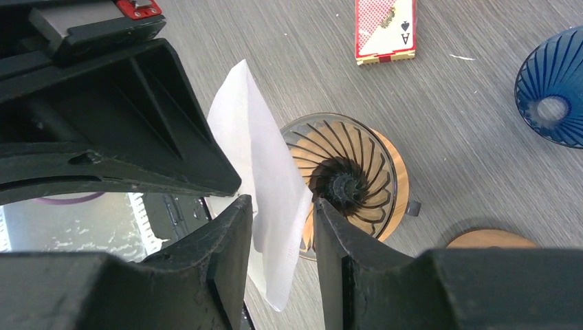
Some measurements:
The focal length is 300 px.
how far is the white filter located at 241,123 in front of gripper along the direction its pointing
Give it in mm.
34 mm more.
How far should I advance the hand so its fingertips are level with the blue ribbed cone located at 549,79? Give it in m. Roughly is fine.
About 0.15 m.
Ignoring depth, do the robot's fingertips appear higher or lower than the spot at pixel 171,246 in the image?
In the image, the robot's fingertips appear higher than the spot at pixel 171,246.
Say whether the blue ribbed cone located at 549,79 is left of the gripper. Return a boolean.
False
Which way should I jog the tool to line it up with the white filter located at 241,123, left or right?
Left, as far as I can tell.
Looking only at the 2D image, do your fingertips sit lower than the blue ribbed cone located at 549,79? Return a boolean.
True.
